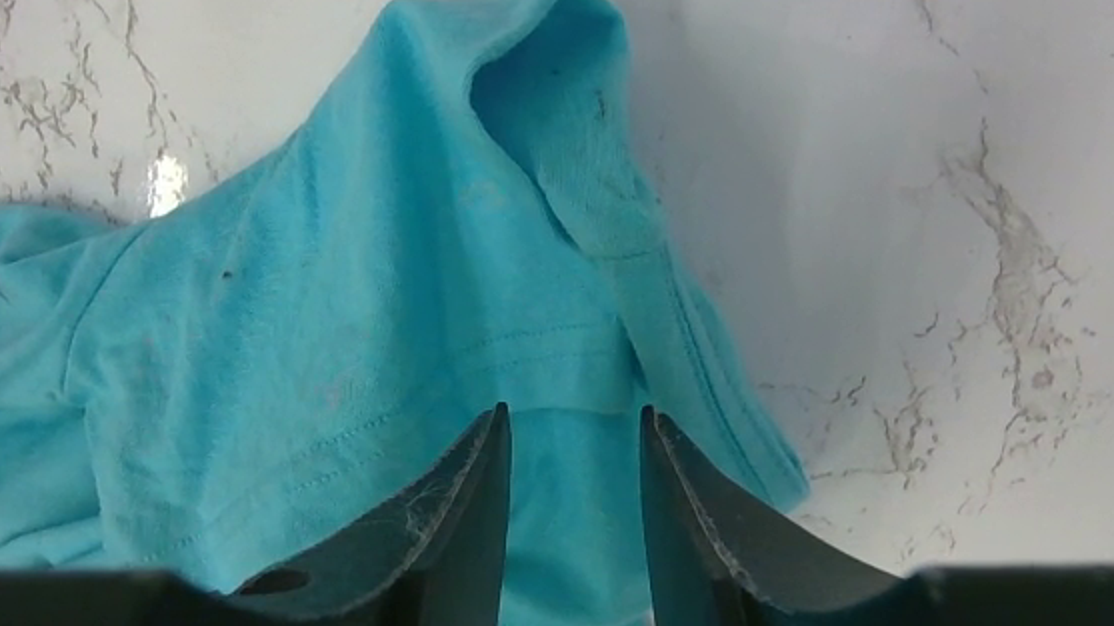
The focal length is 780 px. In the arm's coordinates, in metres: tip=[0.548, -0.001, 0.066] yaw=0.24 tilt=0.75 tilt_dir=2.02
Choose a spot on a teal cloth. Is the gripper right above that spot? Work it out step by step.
Teal cloth: at (189, 391)
Going straight down, the gripper lands at: (592, 406)
Offset right in the image ≈ -0.103 m
Offset up in the image ≈ -0.001 m
Image right, in the arm's axes = (cos(yaw), sin(yaw)) = (cos(0.24), sin(0.24)) = (0.971, 0.238)
Image up, in the arm's axes = (-sin(yaw), cos(yaw)) = (-0.238, 0.971)
Move = offset right · image right + offset up · image up = -0.103 · (0.971, 0.238) + (-0.001) · (-0.238, 0.971) = (-0.100, -0.025) m
Target = tip + move = (0.548, -0.001) + (-0.100, -0.025) = (0.448, -0.026) m
Length of the move = √((-0.100)² + (-0.025)²) = 0.103 m
Lined up (within 0.02 m)? 0.103 ≥ 0.02, so no
